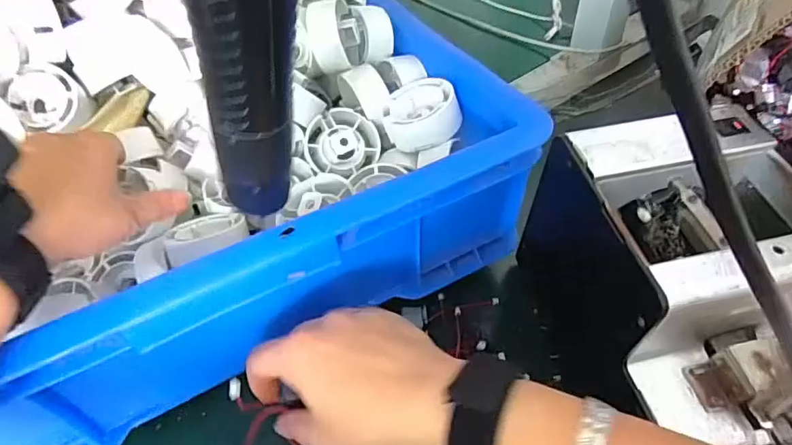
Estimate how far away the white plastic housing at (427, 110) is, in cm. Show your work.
Opposite edges: (383, 127), (458, 102)
Physical span ≈ 5.6 cm
Span in pixels = √((458 − 383)² + (127 − 102)²) = 79 px
Focal length ≈ 510 px
Depth = focal length × physical span ÷ span in pixels = 510 × 5.6 ÷ 79 = 36.2 cm
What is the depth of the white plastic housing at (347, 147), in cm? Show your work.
Opposite edges: (304, 142), (381, 142)
Physical span ≈ 5.7 cm
Span in pixels = 381 − 304 = 77 px
Depth = focal length × physical span ÷ span in pixels = 510 × 5.7 ÷ 77 = 37.8 cm
